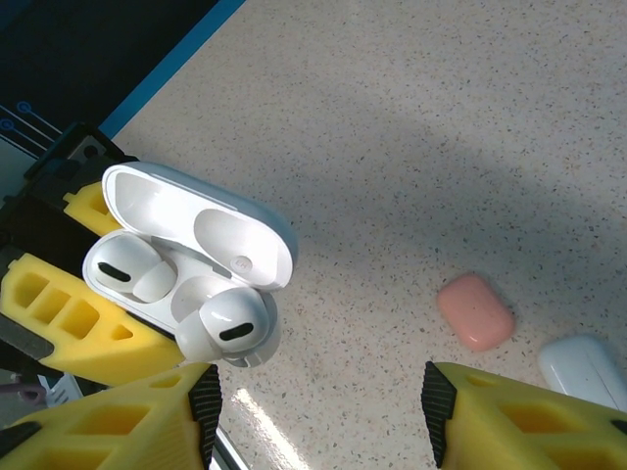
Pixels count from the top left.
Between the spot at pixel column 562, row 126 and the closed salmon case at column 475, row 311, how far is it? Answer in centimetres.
Looks like 20.3 centimetres.
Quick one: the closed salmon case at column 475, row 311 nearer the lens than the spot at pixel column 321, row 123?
yes
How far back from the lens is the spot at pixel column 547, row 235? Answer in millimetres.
323 millimetres.
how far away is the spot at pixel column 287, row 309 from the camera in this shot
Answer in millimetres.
Around 380 millimetres.
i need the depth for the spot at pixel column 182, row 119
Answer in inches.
Its depth is about 22.4 inches.
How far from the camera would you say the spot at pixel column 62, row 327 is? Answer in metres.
0.114 metres, roughly.
